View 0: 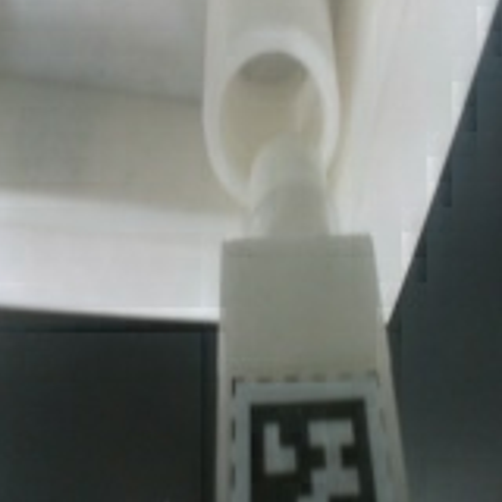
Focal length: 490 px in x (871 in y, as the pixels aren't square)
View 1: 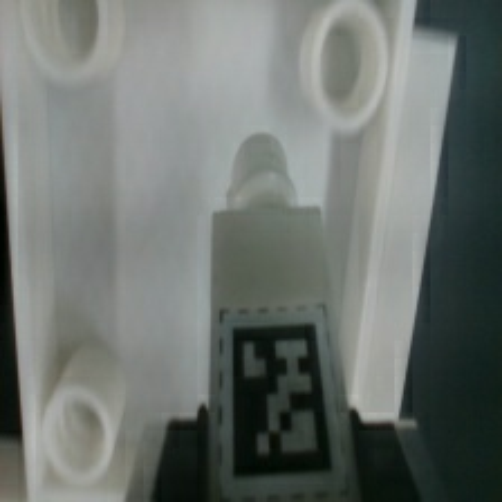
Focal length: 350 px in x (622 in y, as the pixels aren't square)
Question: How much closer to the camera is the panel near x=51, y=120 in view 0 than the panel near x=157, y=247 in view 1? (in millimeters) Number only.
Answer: 45

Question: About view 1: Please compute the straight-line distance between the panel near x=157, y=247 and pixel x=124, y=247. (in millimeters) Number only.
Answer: 17

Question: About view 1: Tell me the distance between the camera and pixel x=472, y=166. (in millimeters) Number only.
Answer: 193

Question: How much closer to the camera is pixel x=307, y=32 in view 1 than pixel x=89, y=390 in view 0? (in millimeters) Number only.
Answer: 51

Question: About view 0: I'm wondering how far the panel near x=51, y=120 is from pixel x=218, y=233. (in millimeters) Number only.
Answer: 47

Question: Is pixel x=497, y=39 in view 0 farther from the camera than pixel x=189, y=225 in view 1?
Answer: no

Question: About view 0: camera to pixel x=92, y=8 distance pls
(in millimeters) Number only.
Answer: 134

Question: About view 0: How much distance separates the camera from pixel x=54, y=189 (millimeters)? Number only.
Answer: 129

